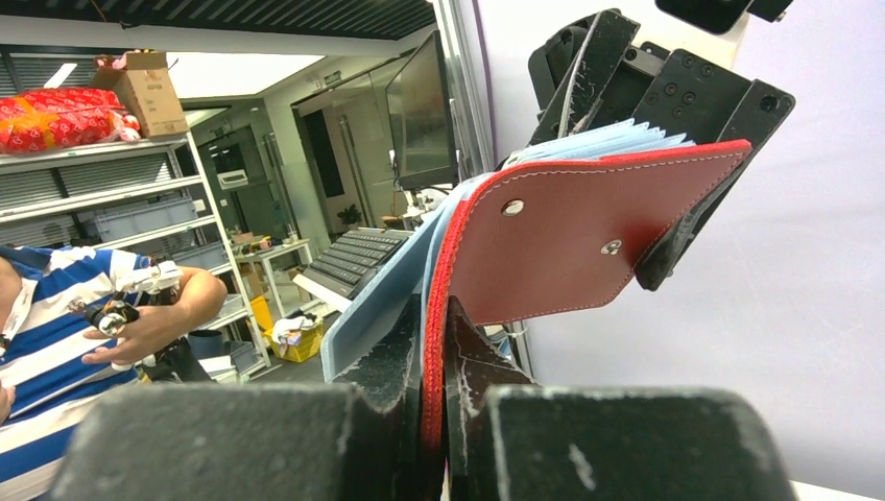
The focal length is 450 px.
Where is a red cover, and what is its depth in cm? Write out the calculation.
Pixel: (53, 119)
Edges: (58, 89), (64, 146)
Span in pixels = sqrt((64 - 58)**2 + (146 - 89)**2) = 57 px
Physical span ~ 33.2 cm
Depth = focal length * physical span / span in pixels = 450 * 33.2 / 57 = 262.1 cm
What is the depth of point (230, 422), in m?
0.033
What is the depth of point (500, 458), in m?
0.031
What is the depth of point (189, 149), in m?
3.122
